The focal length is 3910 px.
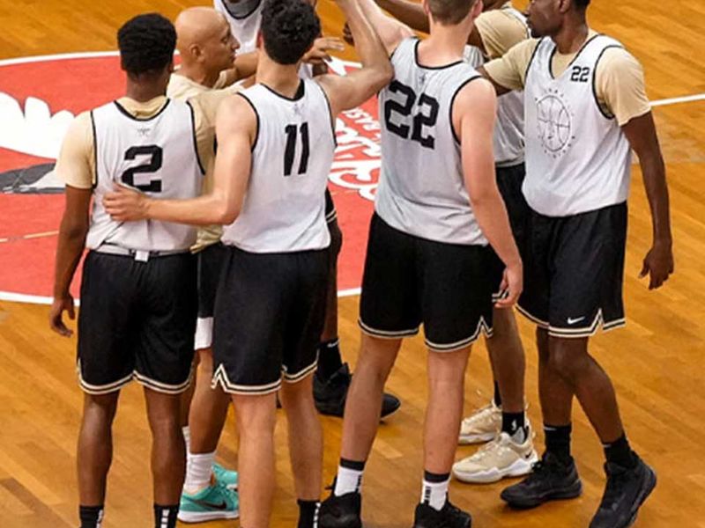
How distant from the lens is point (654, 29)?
25844 millimetres

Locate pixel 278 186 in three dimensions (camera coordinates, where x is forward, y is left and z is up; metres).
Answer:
(12.64, 0.24, 0.25)

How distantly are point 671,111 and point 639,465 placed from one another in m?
8.76

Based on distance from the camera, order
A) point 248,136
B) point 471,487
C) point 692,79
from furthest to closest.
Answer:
point 692,79, point 471,487, point 248,136

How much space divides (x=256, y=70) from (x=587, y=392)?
172 centimetres

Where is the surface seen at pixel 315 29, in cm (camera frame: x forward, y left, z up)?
(1256, 12, 75)

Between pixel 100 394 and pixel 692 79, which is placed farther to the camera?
pixel 692 79

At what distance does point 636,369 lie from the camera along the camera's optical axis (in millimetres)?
16937

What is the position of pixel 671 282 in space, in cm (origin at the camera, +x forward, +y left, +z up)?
(1869, -152, -9)

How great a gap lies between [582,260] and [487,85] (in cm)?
109

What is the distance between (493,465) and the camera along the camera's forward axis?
15117 mm

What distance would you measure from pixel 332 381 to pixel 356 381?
208cm

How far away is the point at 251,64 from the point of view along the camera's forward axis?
14.1m

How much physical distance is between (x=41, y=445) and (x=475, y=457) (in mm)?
1704

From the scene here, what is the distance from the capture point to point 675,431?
1584 cm

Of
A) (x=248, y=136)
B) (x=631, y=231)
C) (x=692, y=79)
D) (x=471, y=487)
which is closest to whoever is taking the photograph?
(x=248, y=136)

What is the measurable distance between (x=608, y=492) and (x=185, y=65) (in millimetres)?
2325

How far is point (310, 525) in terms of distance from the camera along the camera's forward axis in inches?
537

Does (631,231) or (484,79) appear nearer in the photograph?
(484,79)

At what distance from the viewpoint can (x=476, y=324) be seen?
13.7 metres

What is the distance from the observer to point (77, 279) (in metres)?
18.4

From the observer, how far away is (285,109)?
12.6 metres

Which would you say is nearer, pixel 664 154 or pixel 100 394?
pixel 100 394
